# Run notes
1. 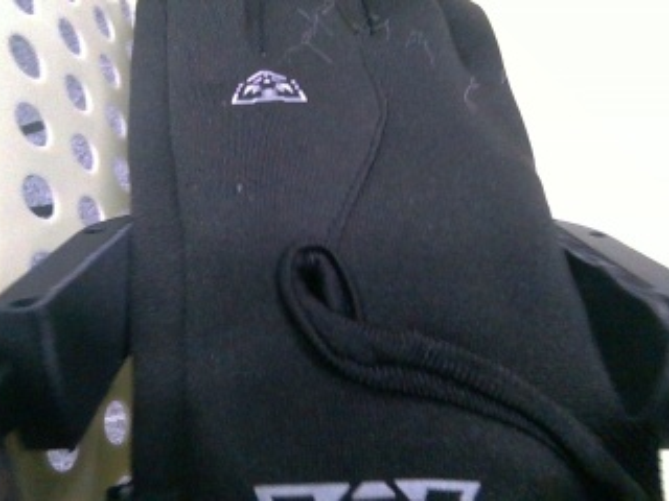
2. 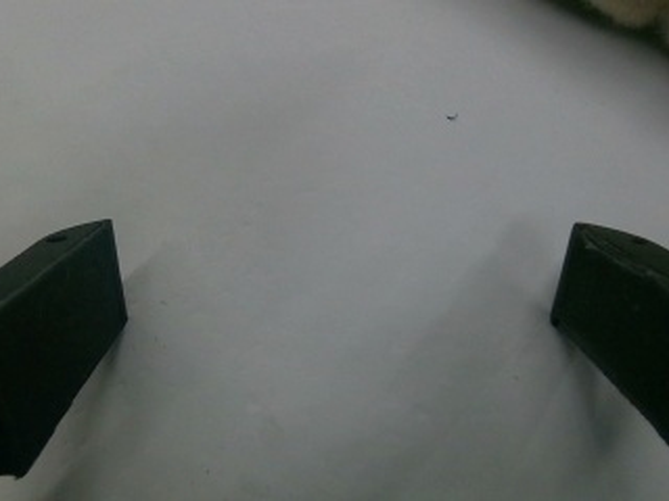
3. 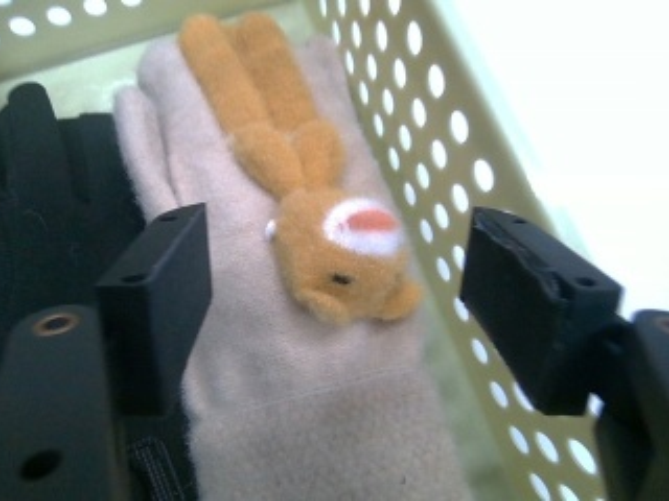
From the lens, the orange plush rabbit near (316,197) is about 129 mm away.
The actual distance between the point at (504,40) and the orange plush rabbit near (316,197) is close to 149 mm.
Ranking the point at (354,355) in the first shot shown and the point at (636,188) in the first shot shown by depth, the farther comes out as the point at (636,188) in the first shot shown.
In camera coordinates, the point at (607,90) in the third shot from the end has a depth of 148 mm.
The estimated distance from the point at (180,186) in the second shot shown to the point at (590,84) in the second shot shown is 117 mm.
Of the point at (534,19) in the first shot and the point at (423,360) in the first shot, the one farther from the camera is the point at (534,19) in the first shot.
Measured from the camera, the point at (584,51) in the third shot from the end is 150 mm away.
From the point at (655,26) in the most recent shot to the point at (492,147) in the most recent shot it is 175 mm.
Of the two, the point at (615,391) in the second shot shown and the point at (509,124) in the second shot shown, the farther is the point at (509,124) in the second shot shown.
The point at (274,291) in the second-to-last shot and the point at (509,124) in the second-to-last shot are 78 mm apart.
